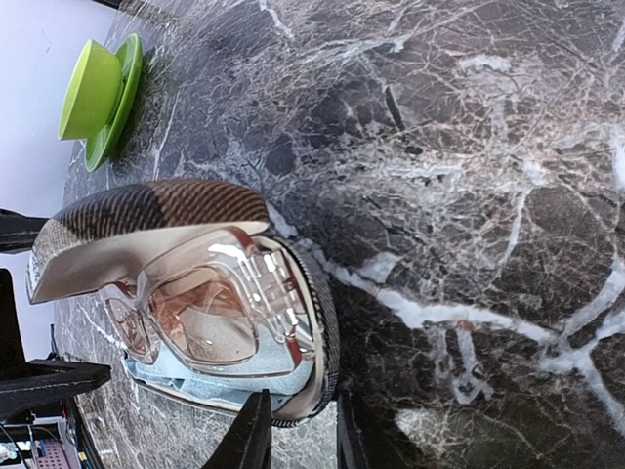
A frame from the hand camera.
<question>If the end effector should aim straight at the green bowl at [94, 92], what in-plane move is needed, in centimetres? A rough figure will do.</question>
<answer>20 cm left and 10 cm up.</answer>
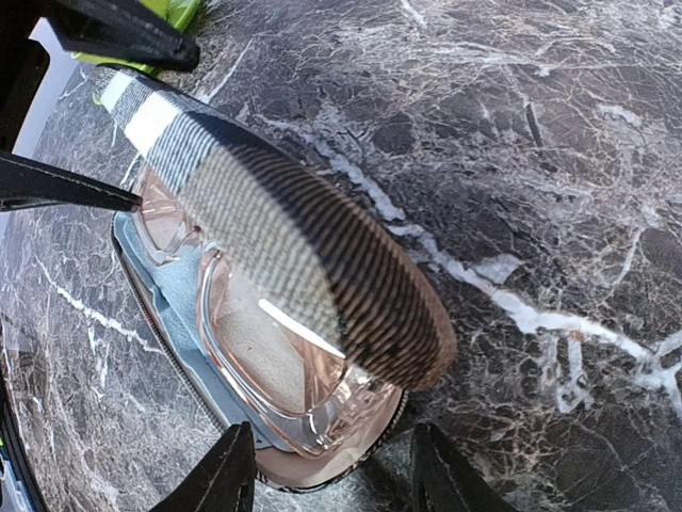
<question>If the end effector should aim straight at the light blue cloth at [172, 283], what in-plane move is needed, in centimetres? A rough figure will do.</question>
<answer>6 cm left and 3 cm up.</answer>
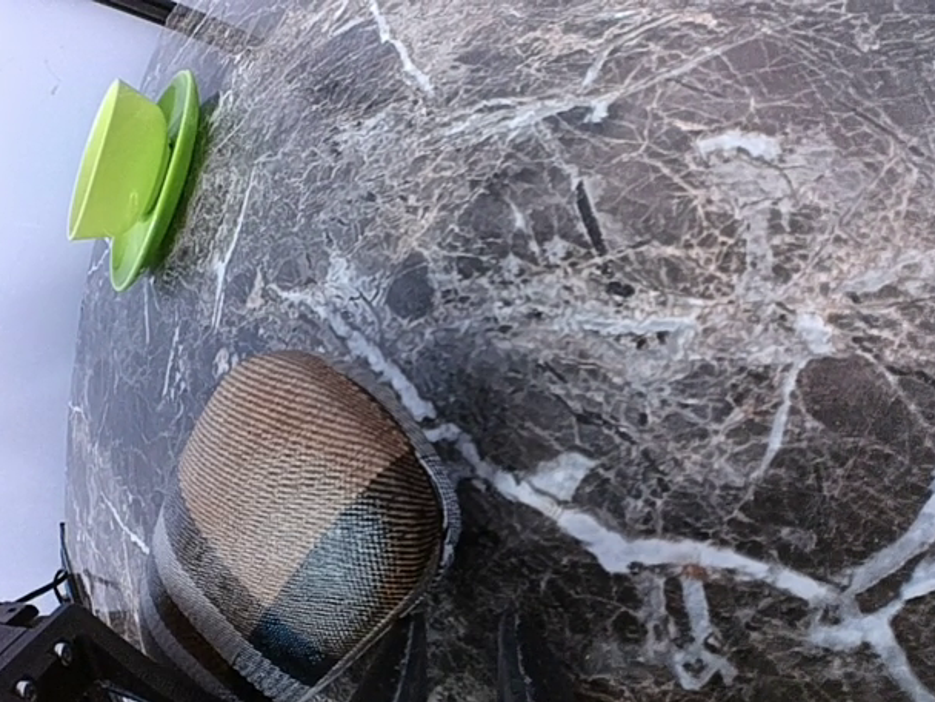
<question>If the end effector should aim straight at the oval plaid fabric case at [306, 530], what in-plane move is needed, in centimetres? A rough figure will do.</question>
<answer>3 cm left and 2 cm up.</answer>
